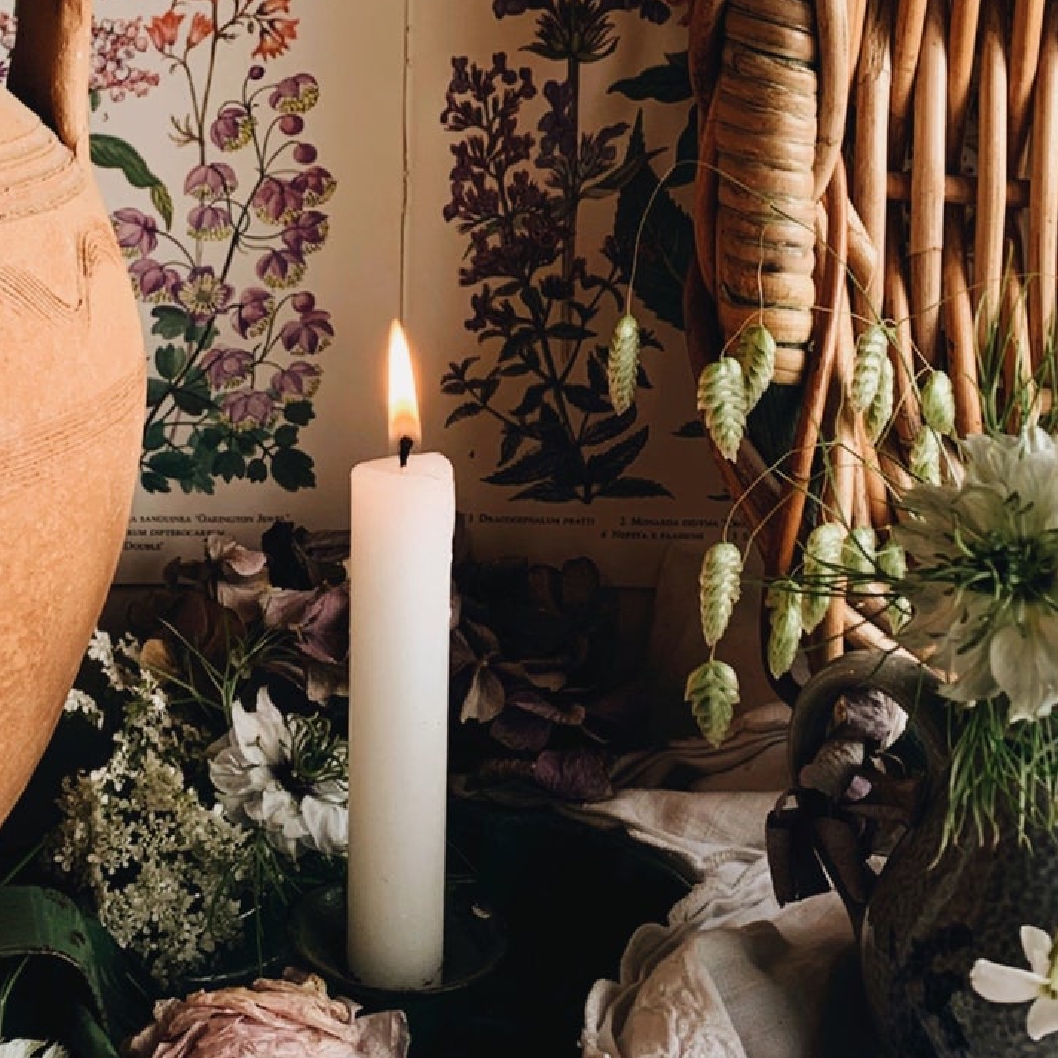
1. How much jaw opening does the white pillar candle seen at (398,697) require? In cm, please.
In reality, the white pillar candle seen at (398,697) is 2.2 centimetres wide.
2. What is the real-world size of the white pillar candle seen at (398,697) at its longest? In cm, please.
Taking its longest dimension, the white pillar candle seen at (398,697) measures about 14.9 centimetres.
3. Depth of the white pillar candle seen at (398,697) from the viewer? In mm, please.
The distance from the camera to the white pillar candle seen at (398,697) is 606 millimetres.
